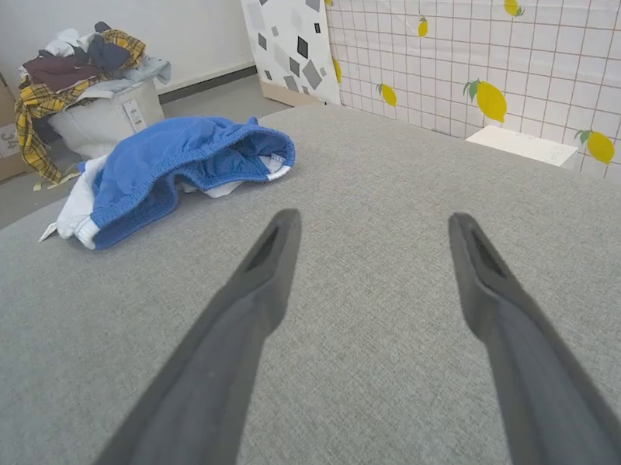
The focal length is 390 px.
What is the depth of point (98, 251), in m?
0.32
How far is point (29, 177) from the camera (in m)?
1.37
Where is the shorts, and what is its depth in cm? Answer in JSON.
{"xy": [175, 170], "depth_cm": 32.6}
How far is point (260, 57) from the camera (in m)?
1.60
